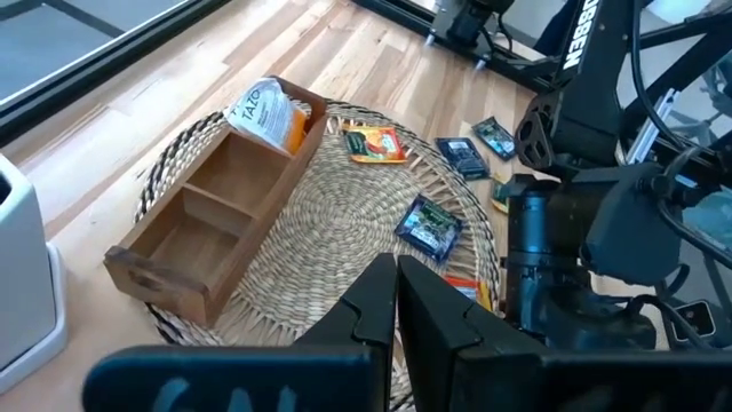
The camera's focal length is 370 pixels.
distance from fingertips to the wooden box located at (217,218): 9.9 inches
